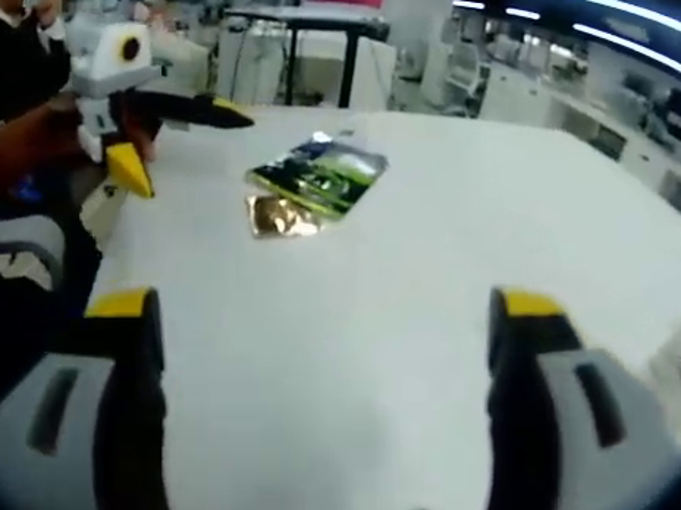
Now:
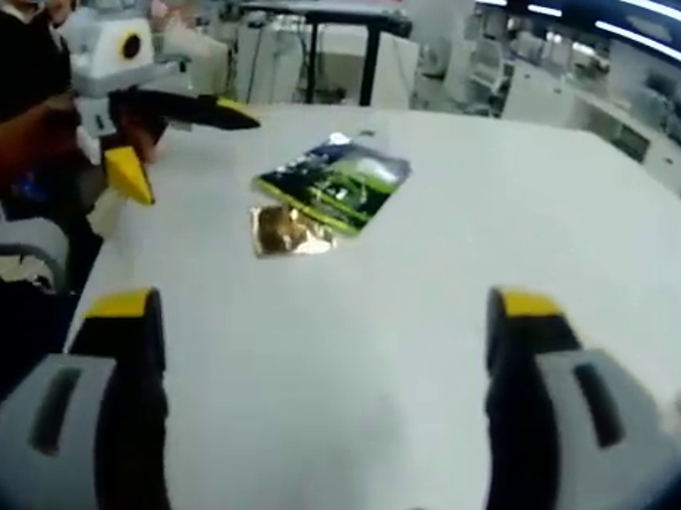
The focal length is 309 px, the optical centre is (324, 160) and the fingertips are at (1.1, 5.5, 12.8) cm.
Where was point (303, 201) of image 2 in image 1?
[292, 191]
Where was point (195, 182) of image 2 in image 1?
[192, 176]
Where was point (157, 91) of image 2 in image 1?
[155, 92]
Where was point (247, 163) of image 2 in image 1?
[239, 159]
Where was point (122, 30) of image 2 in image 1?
[121, 33]
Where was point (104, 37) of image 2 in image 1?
[105, 40]
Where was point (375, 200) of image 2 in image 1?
[356, 190]
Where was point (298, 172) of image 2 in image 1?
[286, 166]
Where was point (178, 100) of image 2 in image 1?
[175, 100]
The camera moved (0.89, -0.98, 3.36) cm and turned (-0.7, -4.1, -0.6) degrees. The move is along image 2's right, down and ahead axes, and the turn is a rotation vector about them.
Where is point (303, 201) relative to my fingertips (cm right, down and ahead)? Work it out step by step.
Same point in image 1: (292, 191)
Lens distortion: small
With the camera's turn undone = (292, 191) rotated by (0.7, 4.1, 0.6) degrees = (314, 187)
Disparity in y = 187 - 201 = -14 px
Pixels from centre = 187 - 160 = 27 px
Depth = (focal length * move down - pixels from centre * move ahead) / disparity = (309 * (-0.98) - 27 * 3.36) / (-14) = (-302.82 - 90.72) / (-14) = -393.54 / (-14) = 28.1 cm
Right of the camera = (x - centre x) * depth / focal length = (303 - 324) * 28.1 / 309 = -1.9 cm
Down from the camera = (y - centre y) * depth / focal length = (201 - 160) * 28.1 / 309 = 3.7 cm
From the fingertips = (right, down, depth) - fingertips = (-1.9, 3.7, 28.1) - (1.1, 5.5, 12.8) = (-3.0, -1.8, 15.3) cm
Would closing now pinch that exact spot? no
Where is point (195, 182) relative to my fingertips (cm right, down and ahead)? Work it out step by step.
Same point in image 1: (192, 176)
Lens distortion: small
With the camera's turn undone = (192, 176) rotated by (0.7, 4.1, 0.6) degrees = (217, 171)
Disparity in x = 217 - 195 = 22 px
Pixels from centre = 217 - 324 = -107 px
Depth = (focal length * move right - pixels from centre * move ahead) / disparity = (309 * 0.89 - (-107) * 3.36) / 22 = (275.01 - (-359.52)) / 22 = 634.53 / 22 = 28.8 cm
Right of the camera: about -12.9 cm
Down from the camera: about 2.2 cm
From the fingertips = (right, down, depth) - fingertips = (-12.9, 2.2, 28.8) - (1.1, 5.5, 12.8) = (-14.0, -3.3, 16.0) cm
Would closing now pinch that exact spot? no
